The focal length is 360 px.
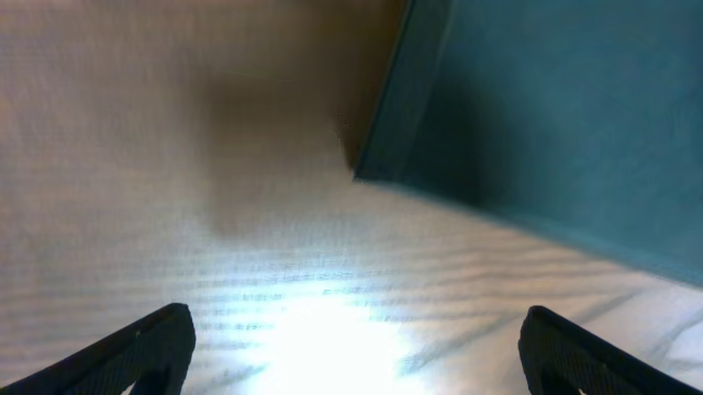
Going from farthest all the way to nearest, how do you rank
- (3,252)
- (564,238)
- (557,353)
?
1. (564,238)
2. (3,252)
3. (557,353)

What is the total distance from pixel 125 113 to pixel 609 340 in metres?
0.306

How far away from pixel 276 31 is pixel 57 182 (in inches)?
4.93

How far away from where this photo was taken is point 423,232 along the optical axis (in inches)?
7.78

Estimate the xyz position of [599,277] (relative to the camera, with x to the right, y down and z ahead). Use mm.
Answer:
(153, 49, 220)

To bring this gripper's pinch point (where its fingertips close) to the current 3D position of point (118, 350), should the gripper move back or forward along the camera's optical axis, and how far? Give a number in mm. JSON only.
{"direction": "back", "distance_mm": 28}

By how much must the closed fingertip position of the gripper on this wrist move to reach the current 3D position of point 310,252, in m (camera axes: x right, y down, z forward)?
(-0.022, -0.005, 0.092)

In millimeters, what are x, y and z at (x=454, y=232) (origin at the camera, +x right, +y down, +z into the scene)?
(56, 19, 201)

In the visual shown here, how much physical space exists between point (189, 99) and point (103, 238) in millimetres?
78

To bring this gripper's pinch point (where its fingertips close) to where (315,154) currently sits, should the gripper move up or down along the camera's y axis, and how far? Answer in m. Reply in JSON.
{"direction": "up", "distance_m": 0.056}

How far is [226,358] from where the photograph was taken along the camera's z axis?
18.3 centimetres

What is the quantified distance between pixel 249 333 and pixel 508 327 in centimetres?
14.8

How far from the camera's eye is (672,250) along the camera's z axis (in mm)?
224

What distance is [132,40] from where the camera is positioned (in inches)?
6.51

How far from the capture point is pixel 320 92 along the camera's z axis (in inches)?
7.18

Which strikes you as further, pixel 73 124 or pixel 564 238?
pixel 564 238

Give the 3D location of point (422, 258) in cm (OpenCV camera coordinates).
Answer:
(3.8, 3.4, 19.9)

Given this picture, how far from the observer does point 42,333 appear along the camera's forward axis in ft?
0.548

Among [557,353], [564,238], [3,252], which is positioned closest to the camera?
[557,353]

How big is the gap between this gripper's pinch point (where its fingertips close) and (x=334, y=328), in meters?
0.104

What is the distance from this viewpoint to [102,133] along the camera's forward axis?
16.6 centimetres

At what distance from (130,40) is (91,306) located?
0.128 metres

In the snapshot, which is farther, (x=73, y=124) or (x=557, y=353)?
(x=73, y=124)

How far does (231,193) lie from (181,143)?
34 mm

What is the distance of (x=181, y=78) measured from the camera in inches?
6.71

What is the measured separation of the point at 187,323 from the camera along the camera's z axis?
95 millimetres

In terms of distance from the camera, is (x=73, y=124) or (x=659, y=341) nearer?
(x=73, y=124)
